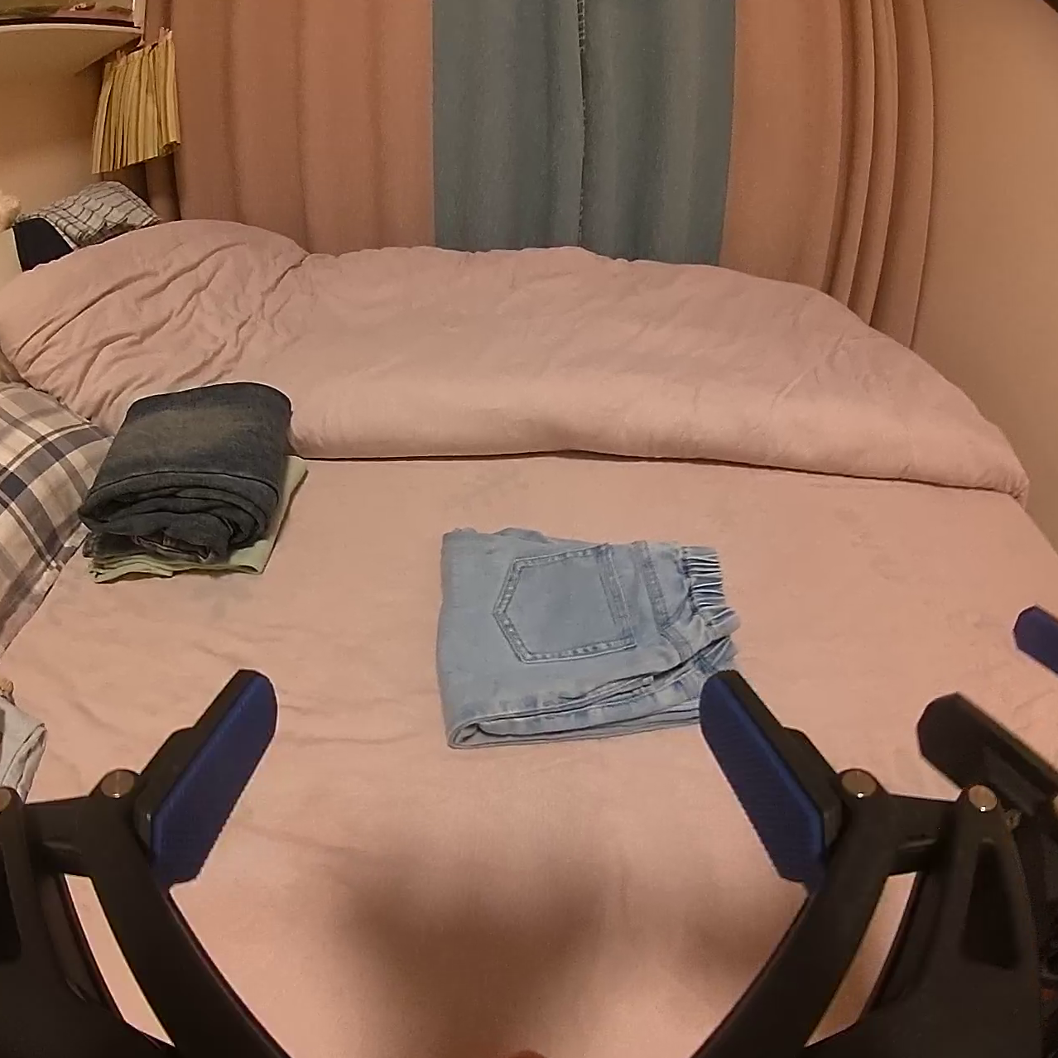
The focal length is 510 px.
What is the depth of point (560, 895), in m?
0.246
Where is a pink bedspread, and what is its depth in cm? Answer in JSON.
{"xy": [402, 899], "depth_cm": 24.4}
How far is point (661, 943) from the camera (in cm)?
21.4
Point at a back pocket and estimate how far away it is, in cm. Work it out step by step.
Position in the image: (559, 608)
Endpoints: (494, 617), (623, 596)
Size in the image = sqrt((623 - 494)^2 + (617 - 596)^2) = 131 px
Real size ≈ 10.5 cm
Distance = focal length * real size / size in the image = 510 * 10.5 / 131 = 40.9 cm
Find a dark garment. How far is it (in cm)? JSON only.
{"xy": [191, 473], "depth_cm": 41.6}
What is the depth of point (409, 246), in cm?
113.5
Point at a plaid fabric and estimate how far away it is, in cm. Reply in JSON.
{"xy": [108, 218], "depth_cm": 71.2}
